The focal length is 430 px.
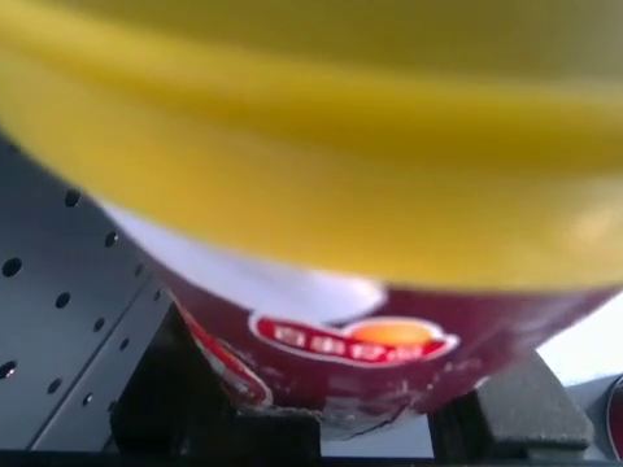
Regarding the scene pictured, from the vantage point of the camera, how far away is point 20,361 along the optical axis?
122mm

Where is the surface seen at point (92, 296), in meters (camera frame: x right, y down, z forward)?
(-0.075, 0.022, 0.142)

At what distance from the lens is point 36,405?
13.5cm

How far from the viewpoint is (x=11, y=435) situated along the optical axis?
0.426ft

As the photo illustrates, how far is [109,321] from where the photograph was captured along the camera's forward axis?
0.16 m

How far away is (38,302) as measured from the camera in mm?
121

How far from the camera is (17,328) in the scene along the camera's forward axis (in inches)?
4.61

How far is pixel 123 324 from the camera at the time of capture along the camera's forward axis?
16.6 cm

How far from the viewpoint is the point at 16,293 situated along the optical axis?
0.11 meters

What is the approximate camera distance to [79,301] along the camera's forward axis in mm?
137

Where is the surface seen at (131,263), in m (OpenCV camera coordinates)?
(-0.067, 0.011, 0.156)

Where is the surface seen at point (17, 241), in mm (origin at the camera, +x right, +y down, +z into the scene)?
(-76, 2, 107)

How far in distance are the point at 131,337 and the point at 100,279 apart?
4.2 cm

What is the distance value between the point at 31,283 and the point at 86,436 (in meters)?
0.09
